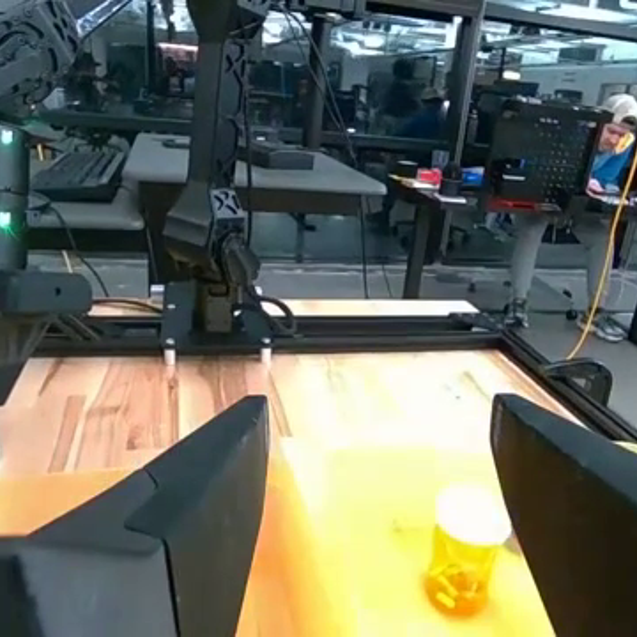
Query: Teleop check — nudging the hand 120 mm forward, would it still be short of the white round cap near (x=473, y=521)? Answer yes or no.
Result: Yes
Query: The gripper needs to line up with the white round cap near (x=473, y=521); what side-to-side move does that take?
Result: Right by 69 mm
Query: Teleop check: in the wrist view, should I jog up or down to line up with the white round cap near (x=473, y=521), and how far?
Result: Down by 174 mm
